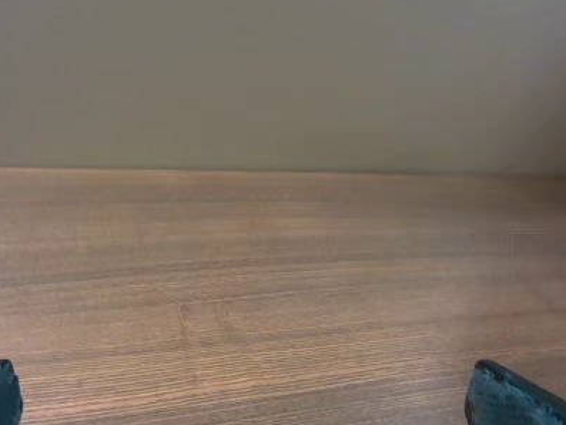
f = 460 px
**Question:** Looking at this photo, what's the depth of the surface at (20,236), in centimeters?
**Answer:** The camera is 42.6 cm from the surface at (20,236).

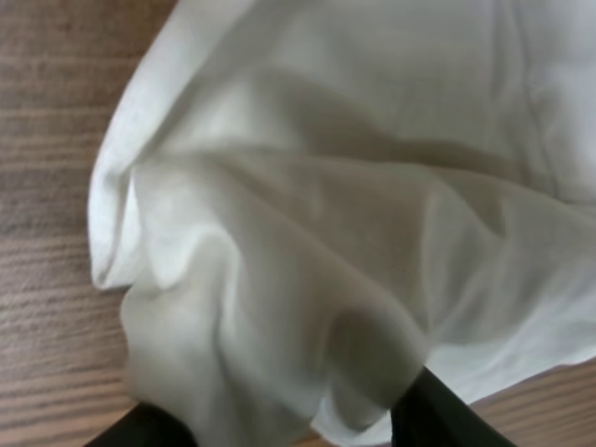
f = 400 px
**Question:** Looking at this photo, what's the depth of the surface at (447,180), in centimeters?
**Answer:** The camera is 10.0 cm from the surface at (447,180).

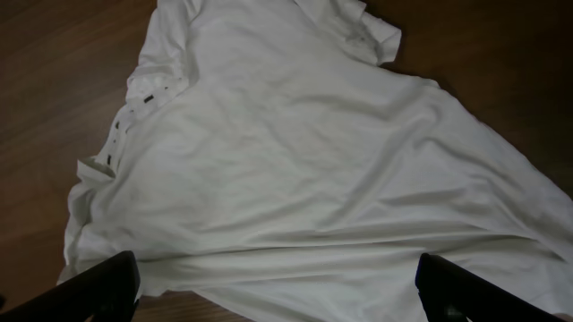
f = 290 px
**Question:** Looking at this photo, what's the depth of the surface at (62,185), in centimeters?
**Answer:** The camera is 43.0 cm from the surface at (62,185).

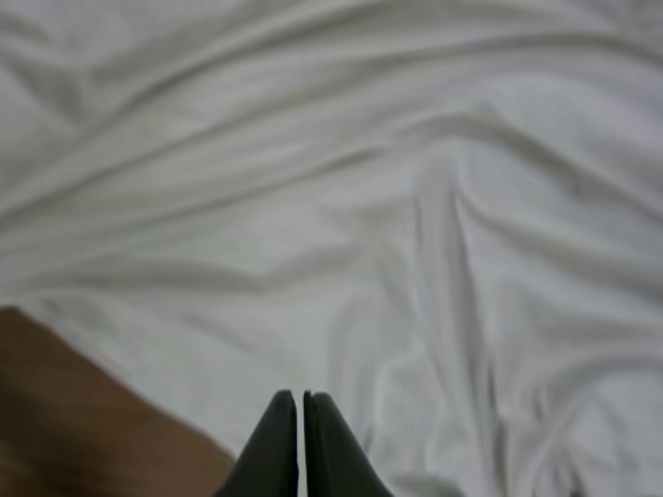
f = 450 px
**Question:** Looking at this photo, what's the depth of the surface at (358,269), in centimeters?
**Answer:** The camera is 20.5 cm from the surface at (358,269).

